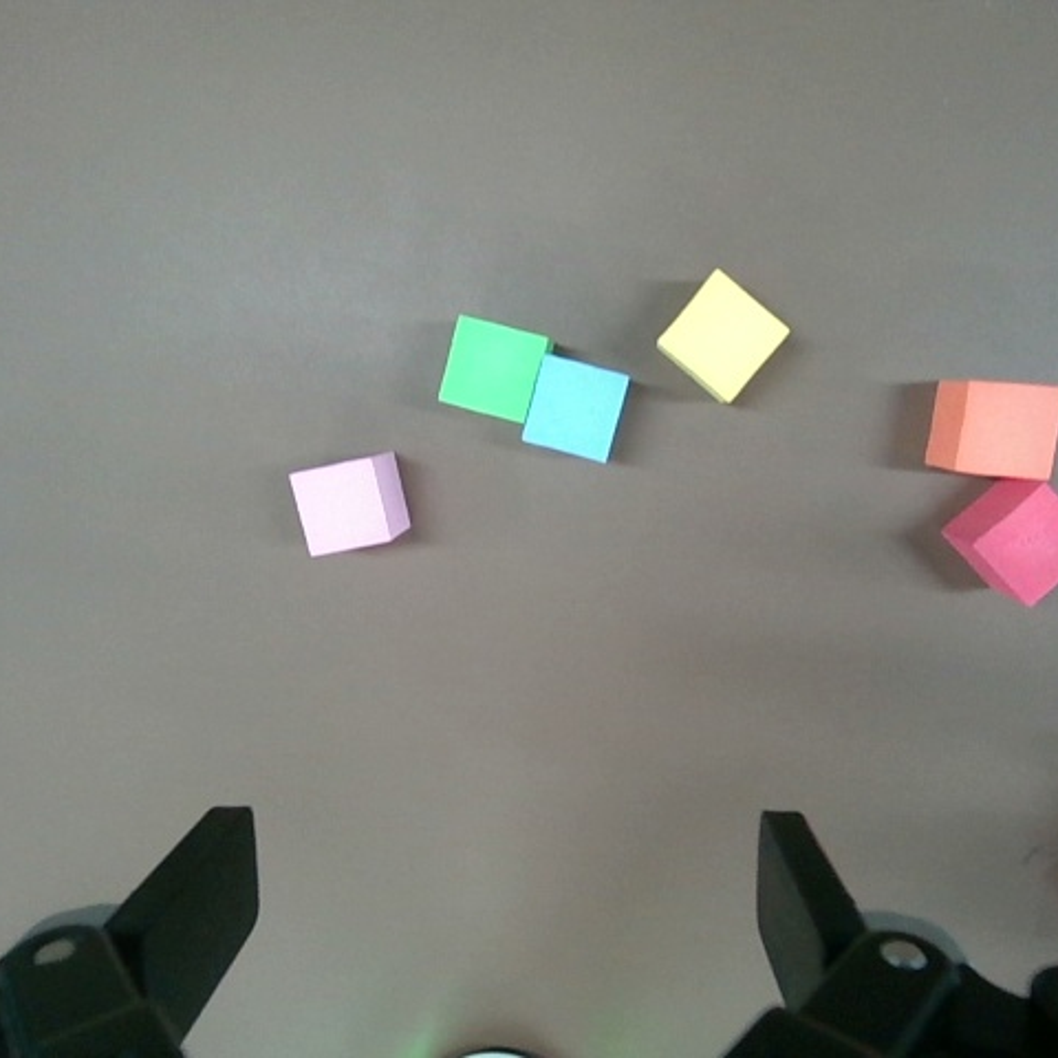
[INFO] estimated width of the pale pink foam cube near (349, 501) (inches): 2.9
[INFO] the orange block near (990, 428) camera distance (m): 0.554
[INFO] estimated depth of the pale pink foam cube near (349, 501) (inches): 23.5
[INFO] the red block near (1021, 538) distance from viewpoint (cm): 56.5
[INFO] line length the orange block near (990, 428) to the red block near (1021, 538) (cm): 7.7
